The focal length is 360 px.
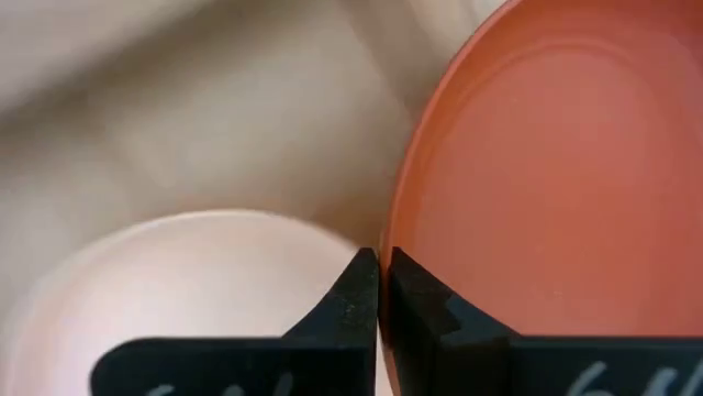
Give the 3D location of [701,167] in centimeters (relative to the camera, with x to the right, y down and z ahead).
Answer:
(15.1, -1.4, 15.2)

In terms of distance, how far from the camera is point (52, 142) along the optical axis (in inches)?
5.82

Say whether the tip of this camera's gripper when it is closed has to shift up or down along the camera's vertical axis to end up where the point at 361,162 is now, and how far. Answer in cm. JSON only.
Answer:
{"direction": "up", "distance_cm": 3.6}

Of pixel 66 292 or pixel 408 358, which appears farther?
pixel 66 292

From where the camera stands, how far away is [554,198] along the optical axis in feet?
0.44

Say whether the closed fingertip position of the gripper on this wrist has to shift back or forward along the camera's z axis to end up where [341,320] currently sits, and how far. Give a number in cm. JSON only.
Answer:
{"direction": "back", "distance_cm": 4.6}

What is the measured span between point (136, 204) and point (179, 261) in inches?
1.23

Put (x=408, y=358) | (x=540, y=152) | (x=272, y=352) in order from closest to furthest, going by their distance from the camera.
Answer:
(x=272, y=352) → (x=408, y=358) → (x=540, y=152)

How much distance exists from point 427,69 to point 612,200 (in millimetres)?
95

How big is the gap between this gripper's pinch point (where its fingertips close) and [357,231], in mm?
62

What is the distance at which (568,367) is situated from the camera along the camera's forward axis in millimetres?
33

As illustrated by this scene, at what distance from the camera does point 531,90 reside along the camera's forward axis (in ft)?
0.41

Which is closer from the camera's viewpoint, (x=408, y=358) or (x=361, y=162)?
(x=408, y=358)

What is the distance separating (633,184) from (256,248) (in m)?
0.16

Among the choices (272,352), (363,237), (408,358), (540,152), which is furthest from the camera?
(363,237)

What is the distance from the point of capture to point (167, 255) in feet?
0.52

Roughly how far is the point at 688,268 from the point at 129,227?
0.809 ft

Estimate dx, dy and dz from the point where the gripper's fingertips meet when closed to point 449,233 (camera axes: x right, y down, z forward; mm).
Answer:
(24, -7, 13)

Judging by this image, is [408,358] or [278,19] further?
[278,19]

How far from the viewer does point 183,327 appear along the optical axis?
0.17 metres

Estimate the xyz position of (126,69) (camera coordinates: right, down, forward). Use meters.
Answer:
(-0.094, -0.055, 0.148)

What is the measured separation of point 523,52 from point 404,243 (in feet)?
0.26

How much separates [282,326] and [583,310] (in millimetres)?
131

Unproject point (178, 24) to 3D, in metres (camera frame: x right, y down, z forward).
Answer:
(-0.072, -0.073, 0.148)

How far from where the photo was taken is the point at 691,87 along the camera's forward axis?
0.15m

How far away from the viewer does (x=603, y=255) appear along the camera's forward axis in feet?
0.47

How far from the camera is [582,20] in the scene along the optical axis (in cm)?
12.7
